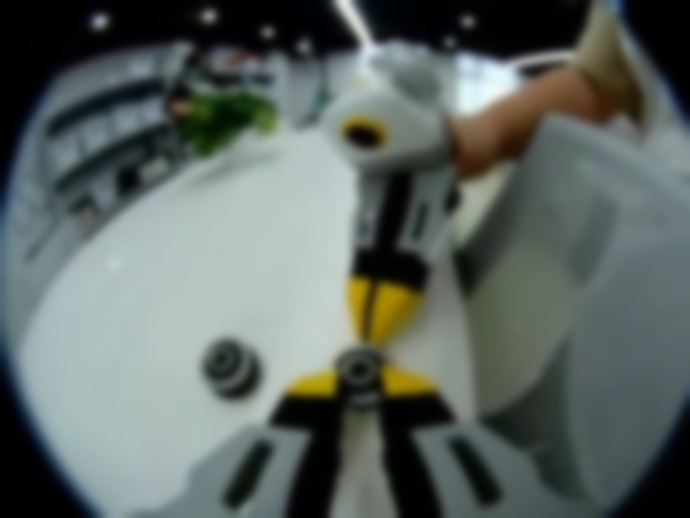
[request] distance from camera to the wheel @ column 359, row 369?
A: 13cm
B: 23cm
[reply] A
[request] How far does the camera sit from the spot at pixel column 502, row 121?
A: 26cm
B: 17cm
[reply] B
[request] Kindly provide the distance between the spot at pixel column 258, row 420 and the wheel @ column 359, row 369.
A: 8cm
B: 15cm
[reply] A
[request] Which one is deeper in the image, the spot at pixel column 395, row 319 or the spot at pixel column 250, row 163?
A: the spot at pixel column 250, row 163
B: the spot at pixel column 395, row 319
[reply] A
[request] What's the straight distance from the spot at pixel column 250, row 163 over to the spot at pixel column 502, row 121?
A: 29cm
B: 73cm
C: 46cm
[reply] B
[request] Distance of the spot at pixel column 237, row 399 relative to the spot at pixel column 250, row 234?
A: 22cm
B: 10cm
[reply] A
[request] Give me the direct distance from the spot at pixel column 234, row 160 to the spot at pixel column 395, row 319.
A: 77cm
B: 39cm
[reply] A
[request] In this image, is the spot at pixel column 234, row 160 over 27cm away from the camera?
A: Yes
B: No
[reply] A
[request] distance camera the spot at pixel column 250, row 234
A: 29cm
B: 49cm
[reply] A
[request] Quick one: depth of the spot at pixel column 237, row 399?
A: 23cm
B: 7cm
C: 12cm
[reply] C
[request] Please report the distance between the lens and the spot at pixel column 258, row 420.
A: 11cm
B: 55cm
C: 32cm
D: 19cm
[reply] A
